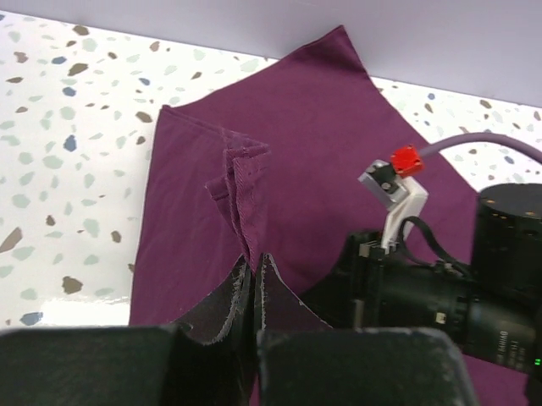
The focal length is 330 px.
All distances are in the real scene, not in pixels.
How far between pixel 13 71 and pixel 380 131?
0.460 m

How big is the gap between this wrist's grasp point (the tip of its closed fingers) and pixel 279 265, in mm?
203

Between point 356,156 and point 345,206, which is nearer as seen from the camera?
point 345,206

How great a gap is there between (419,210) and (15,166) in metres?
0.395

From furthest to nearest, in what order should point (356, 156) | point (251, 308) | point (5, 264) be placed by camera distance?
point (356, 156) > point (5, 264) > point (251, 308)

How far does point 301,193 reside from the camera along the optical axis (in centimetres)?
38.8

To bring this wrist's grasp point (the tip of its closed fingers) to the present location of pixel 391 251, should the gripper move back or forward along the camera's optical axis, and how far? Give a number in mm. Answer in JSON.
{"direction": "forward", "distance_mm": 101}

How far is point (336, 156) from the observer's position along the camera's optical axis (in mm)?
419

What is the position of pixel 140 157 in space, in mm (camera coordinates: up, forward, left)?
(54, 370, 153)

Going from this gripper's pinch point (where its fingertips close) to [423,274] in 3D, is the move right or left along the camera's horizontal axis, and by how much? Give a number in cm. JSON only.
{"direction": "right", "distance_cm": 11.4}

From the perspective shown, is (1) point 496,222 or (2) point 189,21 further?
(2) point 189,21

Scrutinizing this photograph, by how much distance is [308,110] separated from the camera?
0.441 meters

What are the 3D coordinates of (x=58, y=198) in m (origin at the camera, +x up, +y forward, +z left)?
(0.008, 0.334, 0.224)

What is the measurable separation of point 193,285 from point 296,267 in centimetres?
10.8

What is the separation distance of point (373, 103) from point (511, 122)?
23.9 cm

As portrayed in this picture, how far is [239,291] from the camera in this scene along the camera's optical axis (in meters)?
0.101

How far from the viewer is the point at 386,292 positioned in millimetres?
239

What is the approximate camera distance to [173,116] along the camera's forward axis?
1.275ft

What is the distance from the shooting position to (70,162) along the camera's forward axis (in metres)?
0.352

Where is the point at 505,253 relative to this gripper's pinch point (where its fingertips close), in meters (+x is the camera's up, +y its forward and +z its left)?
(-0.003, 0.042, -0.141)

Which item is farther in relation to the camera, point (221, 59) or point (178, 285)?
point (221, 59)

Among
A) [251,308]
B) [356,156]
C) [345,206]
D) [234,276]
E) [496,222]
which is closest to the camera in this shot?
[251,308]

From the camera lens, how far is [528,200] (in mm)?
187

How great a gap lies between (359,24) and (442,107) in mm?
185

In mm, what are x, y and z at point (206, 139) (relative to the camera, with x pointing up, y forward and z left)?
(74, 368, 78)

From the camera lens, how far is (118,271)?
1.040 ft
